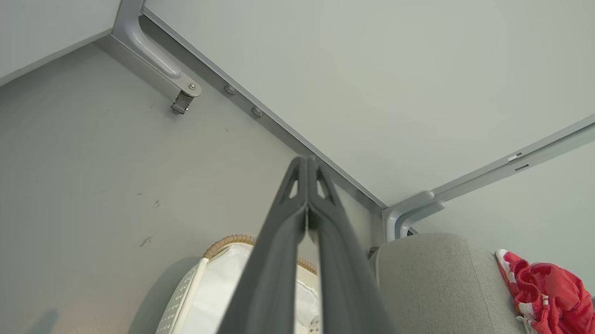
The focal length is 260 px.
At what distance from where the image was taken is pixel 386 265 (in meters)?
0.667

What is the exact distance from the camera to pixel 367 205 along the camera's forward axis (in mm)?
1013

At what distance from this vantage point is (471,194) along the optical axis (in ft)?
2.809

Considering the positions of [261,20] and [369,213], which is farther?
[369,213]

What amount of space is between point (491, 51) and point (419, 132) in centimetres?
25.2

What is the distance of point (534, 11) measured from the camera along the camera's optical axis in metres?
0.507

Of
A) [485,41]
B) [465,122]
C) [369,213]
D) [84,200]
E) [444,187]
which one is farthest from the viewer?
[369,213]

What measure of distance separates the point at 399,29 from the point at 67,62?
73.0 centimetres

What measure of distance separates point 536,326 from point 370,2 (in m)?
0.718

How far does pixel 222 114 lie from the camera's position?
0.777 m

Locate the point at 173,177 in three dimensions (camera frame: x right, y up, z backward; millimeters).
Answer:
(-275, -23, -579)

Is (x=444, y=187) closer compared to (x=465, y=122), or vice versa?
(x=465, y=122)

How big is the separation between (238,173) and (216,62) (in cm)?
31.0

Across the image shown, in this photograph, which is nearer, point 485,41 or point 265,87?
point 485,41

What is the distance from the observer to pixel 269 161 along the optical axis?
31.68 inches

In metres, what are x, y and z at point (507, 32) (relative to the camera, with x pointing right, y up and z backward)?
(0.453, 0.292, -0.544)

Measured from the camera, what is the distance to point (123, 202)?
1.605 ft

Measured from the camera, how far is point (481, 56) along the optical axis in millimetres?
589

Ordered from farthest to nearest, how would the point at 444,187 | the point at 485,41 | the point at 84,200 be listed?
the point at 444,187 > the point at 485,41 > the point at 84,200

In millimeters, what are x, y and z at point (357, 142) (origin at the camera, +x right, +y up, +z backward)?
(182, 75, -802)

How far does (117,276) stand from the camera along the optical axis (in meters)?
0.426

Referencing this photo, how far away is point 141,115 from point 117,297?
1.277ft

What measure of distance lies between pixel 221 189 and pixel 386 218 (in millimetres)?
613
